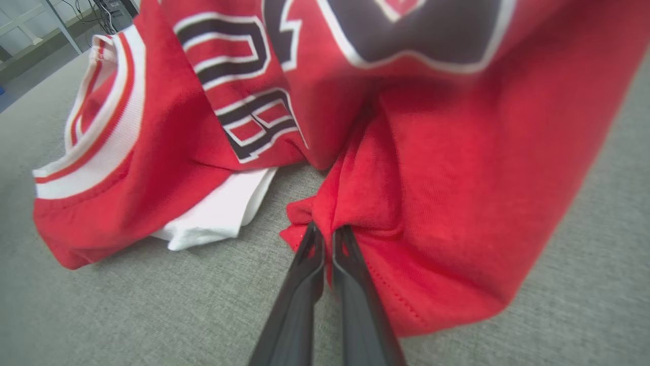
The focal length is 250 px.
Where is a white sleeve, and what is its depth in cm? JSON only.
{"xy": [213, 220], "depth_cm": 11.5}
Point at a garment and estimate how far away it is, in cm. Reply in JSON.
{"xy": [448, 98], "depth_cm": 6.9}
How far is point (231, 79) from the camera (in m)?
0.100
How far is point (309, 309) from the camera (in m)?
0.066
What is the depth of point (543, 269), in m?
0.090
